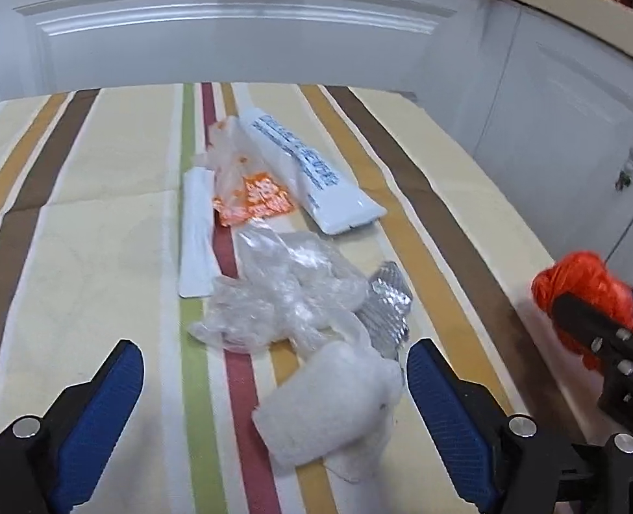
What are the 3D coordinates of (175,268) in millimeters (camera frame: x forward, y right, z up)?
(209, -77, -7)

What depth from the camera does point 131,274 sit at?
0.657 ft

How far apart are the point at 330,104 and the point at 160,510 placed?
38.3 cm

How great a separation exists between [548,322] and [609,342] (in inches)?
3.63

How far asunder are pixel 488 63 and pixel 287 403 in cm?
72.0

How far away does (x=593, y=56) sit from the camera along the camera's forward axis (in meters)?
0.425

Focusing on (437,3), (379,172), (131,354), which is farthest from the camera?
(437,3)

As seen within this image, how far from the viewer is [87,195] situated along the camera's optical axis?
240 millimetres

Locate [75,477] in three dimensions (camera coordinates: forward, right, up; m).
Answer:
(0.058, -0.044, -0.043)

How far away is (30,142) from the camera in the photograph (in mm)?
280

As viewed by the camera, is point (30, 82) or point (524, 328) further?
point (30, 82)

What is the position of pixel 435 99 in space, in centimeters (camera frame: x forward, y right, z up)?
(68.8, 22.9, 29.1)

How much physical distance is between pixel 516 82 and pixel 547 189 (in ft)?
0.629

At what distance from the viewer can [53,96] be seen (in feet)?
1.155

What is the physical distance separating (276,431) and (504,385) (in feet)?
0.401

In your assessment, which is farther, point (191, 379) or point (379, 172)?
point (379, 172)

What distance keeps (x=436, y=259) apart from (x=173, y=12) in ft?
1.472

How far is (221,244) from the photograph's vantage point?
226 millimetres

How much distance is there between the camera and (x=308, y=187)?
0.813 ft

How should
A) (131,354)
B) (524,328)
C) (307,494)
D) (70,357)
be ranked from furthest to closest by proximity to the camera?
(524,328) → (70,357) → (307,494) → (131,354)

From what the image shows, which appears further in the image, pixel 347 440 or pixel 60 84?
pixel 60 84

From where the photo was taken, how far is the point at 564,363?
19.9 centimetres

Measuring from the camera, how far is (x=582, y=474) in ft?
0.190
